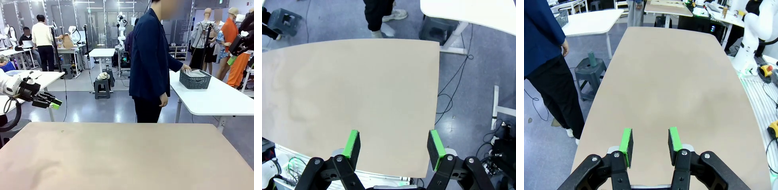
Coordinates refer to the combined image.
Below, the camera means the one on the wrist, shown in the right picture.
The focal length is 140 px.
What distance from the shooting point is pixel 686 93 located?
510 millimetres

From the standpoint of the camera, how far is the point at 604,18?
3.456 feet

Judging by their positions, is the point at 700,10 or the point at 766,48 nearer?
the point at 700,10

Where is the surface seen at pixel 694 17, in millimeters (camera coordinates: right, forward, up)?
(588, 1659, 1066)

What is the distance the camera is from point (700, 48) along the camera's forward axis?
733 mm

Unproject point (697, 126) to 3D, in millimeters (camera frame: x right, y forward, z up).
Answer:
(145, 422, -88)

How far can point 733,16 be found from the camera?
178.6 cm

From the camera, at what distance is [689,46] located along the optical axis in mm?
741

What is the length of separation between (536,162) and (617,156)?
1620 mm

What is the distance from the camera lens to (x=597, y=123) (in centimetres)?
41.7

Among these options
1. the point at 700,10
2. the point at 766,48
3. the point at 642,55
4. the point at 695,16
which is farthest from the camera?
the point at 766,48

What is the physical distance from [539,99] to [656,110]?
1.889 meters

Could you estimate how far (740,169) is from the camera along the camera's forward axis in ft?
1.064

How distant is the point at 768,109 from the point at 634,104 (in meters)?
0.776

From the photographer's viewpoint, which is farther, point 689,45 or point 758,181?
point 689,45

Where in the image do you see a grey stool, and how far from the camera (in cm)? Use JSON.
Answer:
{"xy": [592, 72], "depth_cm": 126.8}

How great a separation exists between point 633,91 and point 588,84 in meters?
1.436

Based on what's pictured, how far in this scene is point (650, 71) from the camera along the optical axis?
0.579 metres
